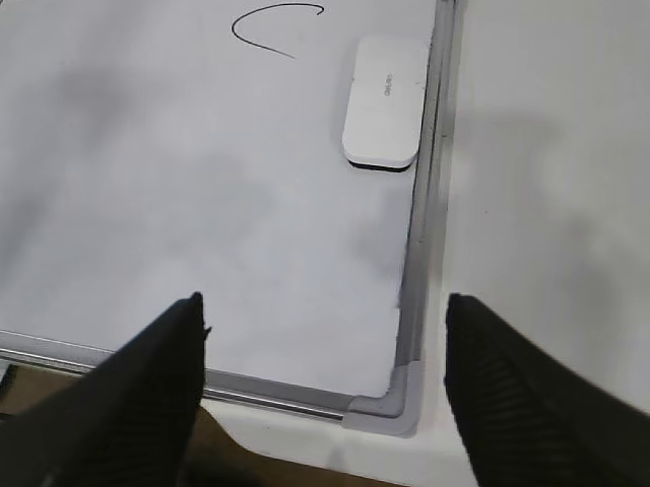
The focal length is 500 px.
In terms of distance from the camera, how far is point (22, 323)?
14.13 inches

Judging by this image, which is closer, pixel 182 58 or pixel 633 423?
pixel 633 423

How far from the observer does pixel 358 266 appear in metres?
0.373

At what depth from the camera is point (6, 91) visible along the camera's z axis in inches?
17.95

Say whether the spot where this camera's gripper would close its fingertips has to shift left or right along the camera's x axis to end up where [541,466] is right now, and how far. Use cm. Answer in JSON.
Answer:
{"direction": "right", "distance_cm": 3.3}

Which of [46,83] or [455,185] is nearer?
[455,185]

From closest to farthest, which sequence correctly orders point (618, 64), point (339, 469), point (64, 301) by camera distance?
point (339, 469) → point (64, 301) → point (618, 64)

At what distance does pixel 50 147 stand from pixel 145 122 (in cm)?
8.1

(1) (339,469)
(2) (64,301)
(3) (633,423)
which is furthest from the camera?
(2) (64,301)

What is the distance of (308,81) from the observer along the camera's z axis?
452mm

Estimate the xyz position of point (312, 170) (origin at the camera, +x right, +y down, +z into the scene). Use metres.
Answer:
(-0.012, -0.045, 0.412)

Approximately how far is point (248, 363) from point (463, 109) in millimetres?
279

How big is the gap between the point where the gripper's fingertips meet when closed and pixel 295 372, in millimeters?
234

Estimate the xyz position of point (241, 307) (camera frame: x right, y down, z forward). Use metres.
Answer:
(-0.063, 0.061, 0.363)

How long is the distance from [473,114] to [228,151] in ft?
0.705

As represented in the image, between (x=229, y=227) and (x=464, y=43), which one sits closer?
(x=229, y=227)

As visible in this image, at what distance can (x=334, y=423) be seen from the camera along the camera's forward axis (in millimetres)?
333

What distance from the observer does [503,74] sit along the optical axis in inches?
17.85

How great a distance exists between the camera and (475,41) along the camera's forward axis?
1.545ft

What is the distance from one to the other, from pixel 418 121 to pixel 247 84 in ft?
0.534

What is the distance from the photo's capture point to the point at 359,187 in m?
0.403

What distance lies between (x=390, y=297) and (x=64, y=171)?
0.286 m

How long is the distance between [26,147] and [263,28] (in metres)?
0.236

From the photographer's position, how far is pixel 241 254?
1.252 ft

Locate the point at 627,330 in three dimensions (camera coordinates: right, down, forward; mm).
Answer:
(210, 74, 353)

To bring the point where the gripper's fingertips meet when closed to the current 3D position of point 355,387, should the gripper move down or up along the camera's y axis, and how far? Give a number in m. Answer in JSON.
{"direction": "down", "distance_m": 0.082}

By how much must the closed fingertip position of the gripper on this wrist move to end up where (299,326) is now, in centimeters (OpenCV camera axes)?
(-1.9, 4.7, 23.5)
